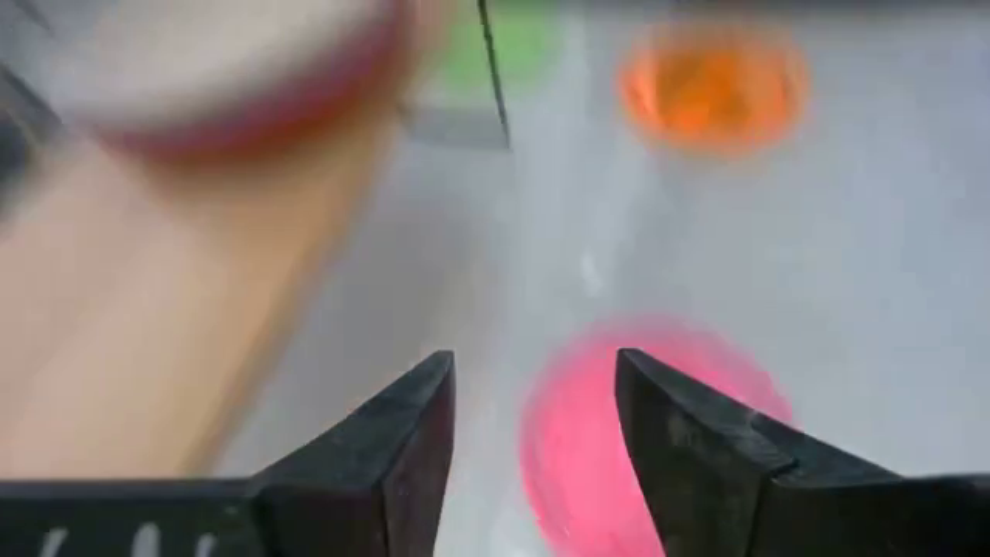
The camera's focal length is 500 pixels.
Operator: How far should you strafe to line up with the small translucent orange-red divided plate @ (713, 79)? Roughly is fine.
Robot: 7 inches to the right to line up with the small translucent orange-red divided plate @ (713, 79).
Operator: Does pointing the jaws straight at the small translucent orange-red divided plate @ (713, 79) require an upward or a downward shift in the gripper camera image?
Robot: Up, as the camera sees it.
Operator: Along the gripper's forward direction, how far do the fingertips have left to the small translucent orange-red divided plate @ (713, 79)? Roughly is fine.
Robot: 15 inches or so.
